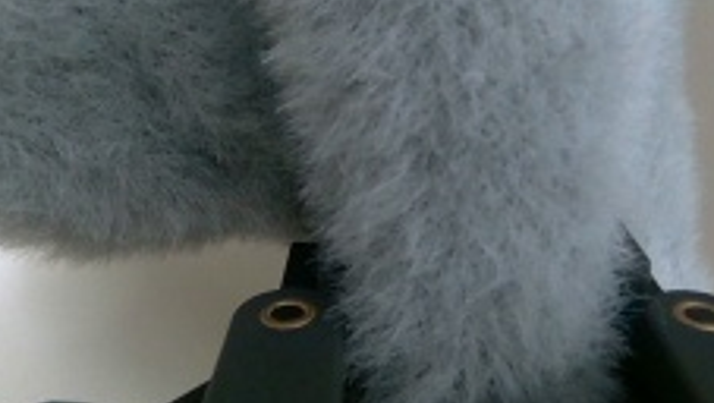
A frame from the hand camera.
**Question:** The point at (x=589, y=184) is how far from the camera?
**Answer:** Roughly 0.073 metres.

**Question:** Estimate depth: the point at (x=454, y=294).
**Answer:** Roughly 0.072 metres.

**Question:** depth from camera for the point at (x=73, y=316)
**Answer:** Roughly 0.181 metres.

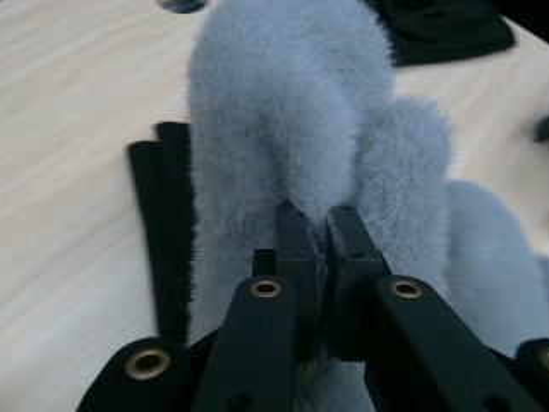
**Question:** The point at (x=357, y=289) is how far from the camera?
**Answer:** Roughly 0.079 metres.

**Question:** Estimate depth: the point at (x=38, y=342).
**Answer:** Roughly 0.202 metres.

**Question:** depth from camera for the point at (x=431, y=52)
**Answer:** Roughly 0.337 metres.

